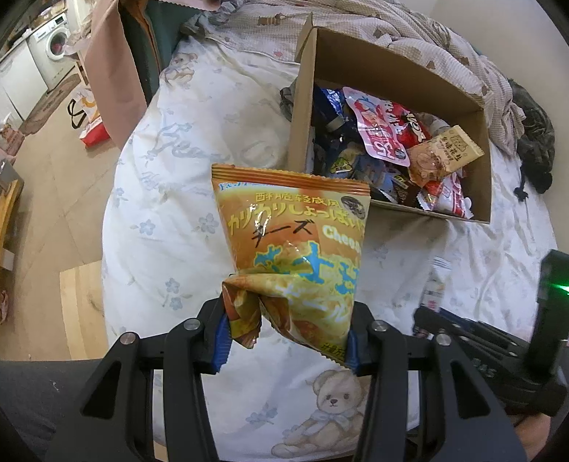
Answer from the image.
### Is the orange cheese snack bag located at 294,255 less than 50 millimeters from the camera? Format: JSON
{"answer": false}

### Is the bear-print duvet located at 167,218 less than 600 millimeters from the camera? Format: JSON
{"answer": true}

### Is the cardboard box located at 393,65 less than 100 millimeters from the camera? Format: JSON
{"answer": false}

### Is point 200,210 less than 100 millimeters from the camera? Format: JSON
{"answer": false}

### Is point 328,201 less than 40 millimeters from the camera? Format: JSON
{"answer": false}

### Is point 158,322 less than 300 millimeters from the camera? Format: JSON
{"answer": true}

